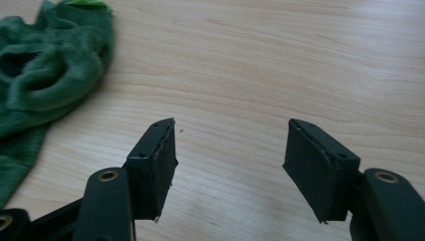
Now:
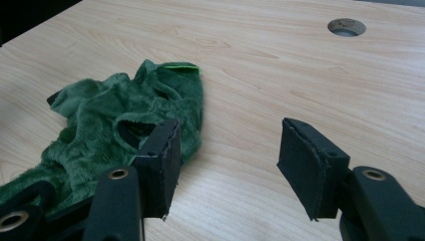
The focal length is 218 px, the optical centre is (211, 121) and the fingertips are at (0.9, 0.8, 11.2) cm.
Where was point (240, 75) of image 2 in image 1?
[156, 12]
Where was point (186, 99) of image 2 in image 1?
[85, 27]
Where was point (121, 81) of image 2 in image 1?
[12, 24]
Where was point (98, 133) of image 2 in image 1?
out of view
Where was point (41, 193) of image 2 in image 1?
out of view
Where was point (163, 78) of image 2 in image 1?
[62, 14]
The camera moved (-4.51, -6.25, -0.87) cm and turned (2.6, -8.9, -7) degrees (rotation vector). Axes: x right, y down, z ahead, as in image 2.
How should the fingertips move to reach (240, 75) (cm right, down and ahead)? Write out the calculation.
Match in image 1: (156, 12)
Lens distortion: small
Corrected for the turn = (156, 12) rotated by (-2.6, 8.9, 7) degrees = (204, 23)
Parallax in y = 23 − 75 = -52 px
Pixels from centre = 23 − 121 = -98 px
Depth = (focal length × move down − pixels from centre × move ahead) / parallax = (218 × (-6.25) − (-98) × (-0.87)) / (-52) = (-1362.5 − 85.26) / (-52) = -1447.76 / (-52) = 27.8 cm
Right of the camera = (x − centre x) × depth / focal length = (240 − 211) × 27.8 / 218 = 3.7 cm
Down from the camera = (y − centre y) × depth / focal length = (75 − 121) × 27.8 / 218 = -5.9 cm
Offset = (right, down, depth) − fingertips = (3.7, -5.9, 27.8) − (0.9, 0.8, 11.2) = (2.8, -6.7, 16.6) cm
Is that point where the fingertips would close? no
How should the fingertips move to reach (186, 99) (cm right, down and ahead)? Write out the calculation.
Match in image 1: (85, 27)
Lens distortion: small
Corrected for the turn = (85, 27) rotated by (-2.6, 8.9, 7) degrees = (139, 33)
Parallax in y = 33 − 99 = -66 px
Pixels from centre = 33 − 121 = -88 px
Depth = (focal length × move down − pixels from centre × move ahead) / parallax = (218 × (-6.25) − (-88) × (-0.87)) / (-66) = (-1362.5 − 76.56) / (-66) = -1439.06 / (-66) = 21.8 cm
Right of the camera = (x − centre x) × depth / focal length = (186 − 211) × 21.8 / 218 = -2.5 cm
Down from the camera = (y − centre y) × depth / focal length = (99 − 121) × 21.8 / 218 = -2.2 cm
Offset = (right, down, depth) − fingertips = (-2.5, -2.2, 21.8) − (0.9, 0.8, 11.2) = (-3.4, -3.0, 10.6) cm
Is that point where the fingertips would close? no
